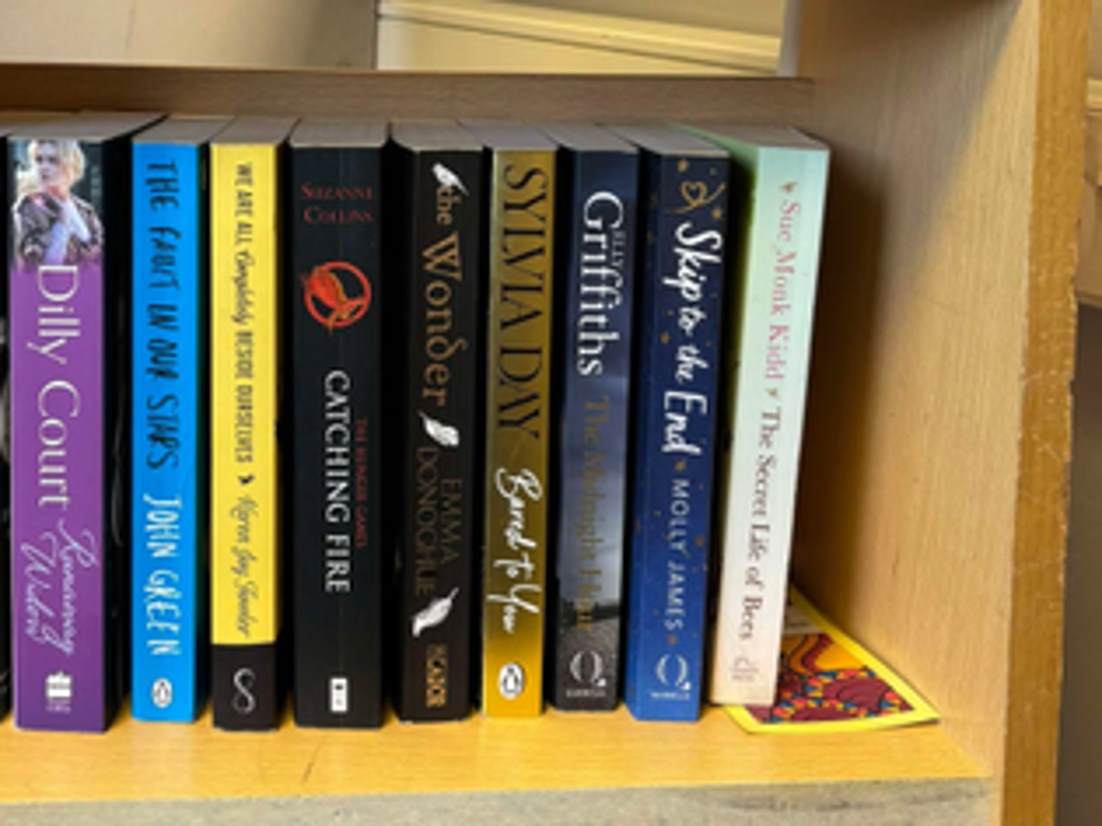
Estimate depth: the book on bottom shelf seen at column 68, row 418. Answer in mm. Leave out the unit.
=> 693
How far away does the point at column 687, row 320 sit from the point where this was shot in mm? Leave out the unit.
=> 709
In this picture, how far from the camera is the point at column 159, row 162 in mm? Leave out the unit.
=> 688
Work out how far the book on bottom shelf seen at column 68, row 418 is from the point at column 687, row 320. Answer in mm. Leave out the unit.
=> 212
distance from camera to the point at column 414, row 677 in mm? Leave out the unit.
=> 712
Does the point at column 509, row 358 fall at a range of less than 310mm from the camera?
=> no
